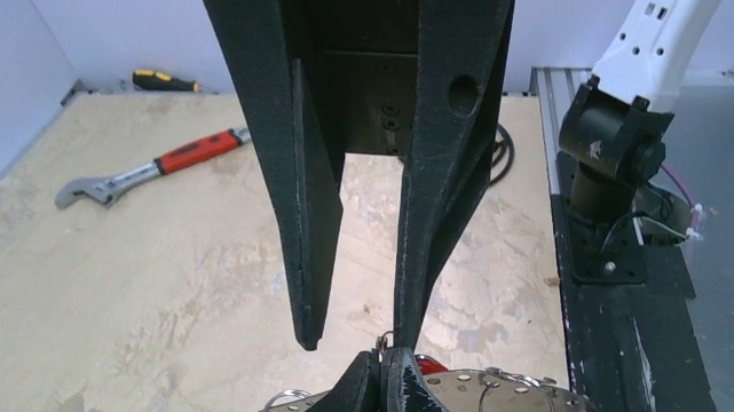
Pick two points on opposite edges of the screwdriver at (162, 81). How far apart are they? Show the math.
True size: about 10.7 cm
Edges: (131, 78), (200, 85)
Size in pixels = sqrt((200 - 131)^2 + (85 - 78)^2) = 69 px
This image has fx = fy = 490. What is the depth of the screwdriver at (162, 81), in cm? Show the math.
Depth = focal length * true size / size in pixels = 490 * 10.7 / 69 = 76.0 cm
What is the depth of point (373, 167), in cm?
61.4
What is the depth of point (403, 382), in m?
0.114
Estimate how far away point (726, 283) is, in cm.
47.1
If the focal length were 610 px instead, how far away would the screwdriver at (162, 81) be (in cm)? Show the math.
Depth = focal length * true size / size in pixels = 610 * 10.7 / 69 = 94.6 cm
